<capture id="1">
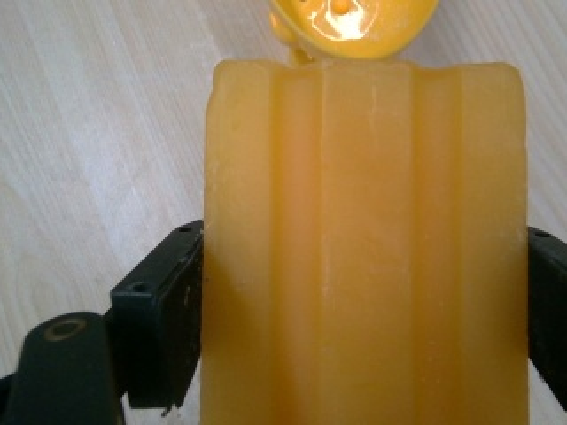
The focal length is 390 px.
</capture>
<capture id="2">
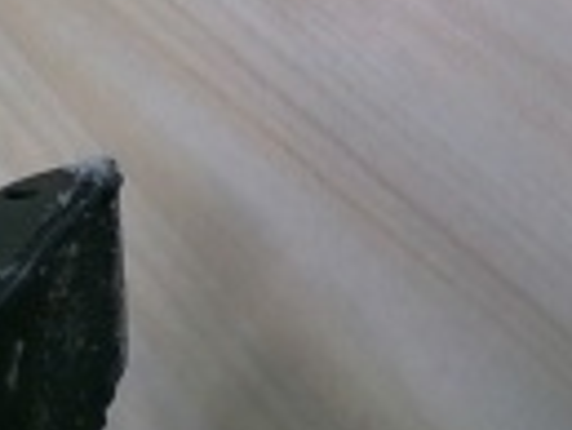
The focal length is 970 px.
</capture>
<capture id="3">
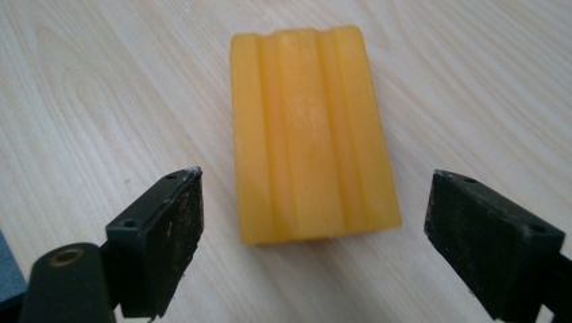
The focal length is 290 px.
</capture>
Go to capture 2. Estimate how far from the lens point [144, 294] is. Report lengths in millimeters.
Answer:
125 millimetres
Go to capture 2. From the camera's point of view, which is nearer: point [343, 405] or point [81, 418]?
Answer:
point [81, 418]
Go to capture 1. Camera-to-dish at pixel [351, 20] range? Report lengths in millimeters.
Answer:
133 millimetres
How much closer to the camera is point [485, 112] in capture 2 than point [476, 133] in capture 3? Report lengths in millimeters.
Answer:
46 millimetres
